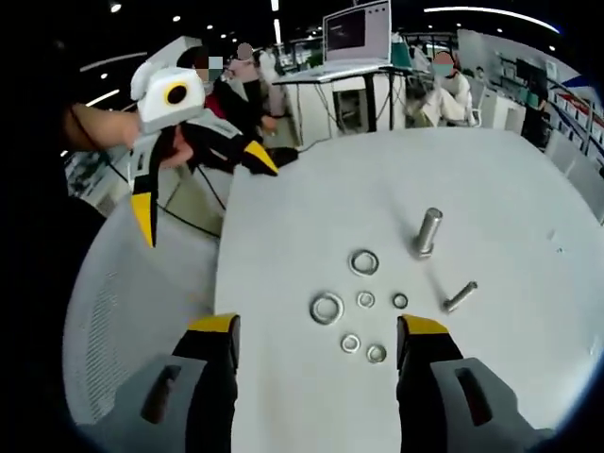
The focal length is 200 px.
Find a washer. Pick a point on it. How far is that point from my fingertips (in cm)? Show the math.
Where the fingertips would meet: pixel (315, 322), depth ~ 12.5 cm
Washer: pixel (324, 320), depth ~ 19.0 cm
Ahead = object depth - fingertip depth = 19.0 - 12.5 = 6.5 cm
Right of the fingertips ~ 1.1 cm
Down from the fingertips ~ 3.0 cm
Total distance = sqrt(ahead**2 + right**2 + down**2) = sqrt(6.5**2 + 1.1**2 + 3.0**2) = 7.2 cm
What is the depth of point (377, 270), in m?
0.217
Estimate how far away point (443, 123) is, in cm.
148.7
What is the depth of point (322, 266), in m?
0.234
